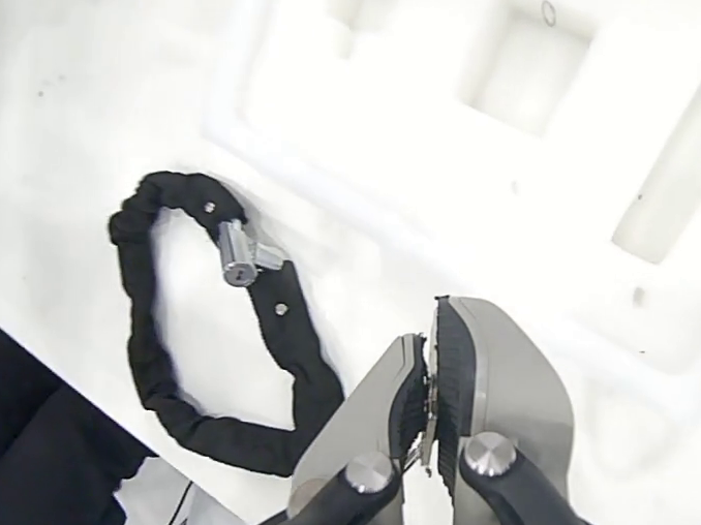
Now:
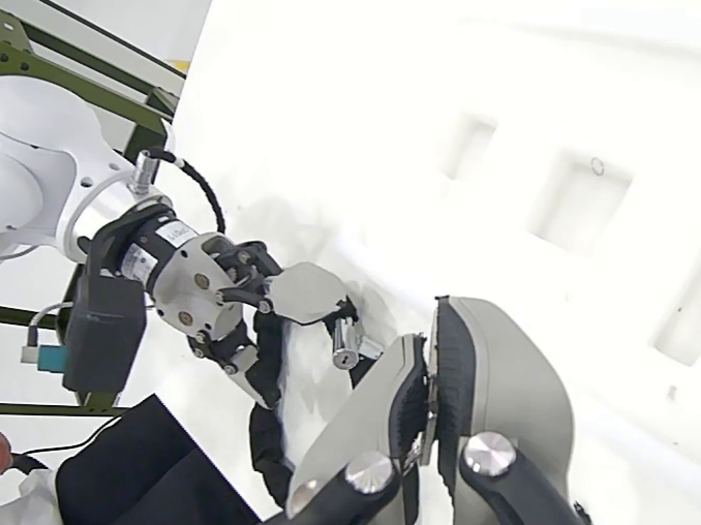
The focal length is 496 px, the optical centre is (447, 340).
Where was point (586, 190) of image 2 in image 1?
[532, 44]
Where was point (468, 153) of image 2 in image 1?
out of view
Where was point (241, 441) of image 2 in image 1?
[121, 376]
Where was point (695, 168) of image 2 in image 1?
[672, 22]
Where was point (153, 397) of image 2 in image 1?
out of view
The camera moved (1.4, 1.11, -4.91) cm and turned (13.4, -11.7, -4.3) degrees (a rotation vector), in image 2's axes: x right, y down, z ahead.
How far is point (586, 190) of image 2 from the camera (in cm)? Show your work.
Match in image 1: (532, 44)
Lens distortion: too large to triangulate
Depth by eye: about 27.6 cm
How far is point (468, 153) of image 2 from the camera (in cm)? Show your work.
Match in image 1: out of view, so can't triangulate
Depth by eye: about 34.0 cm
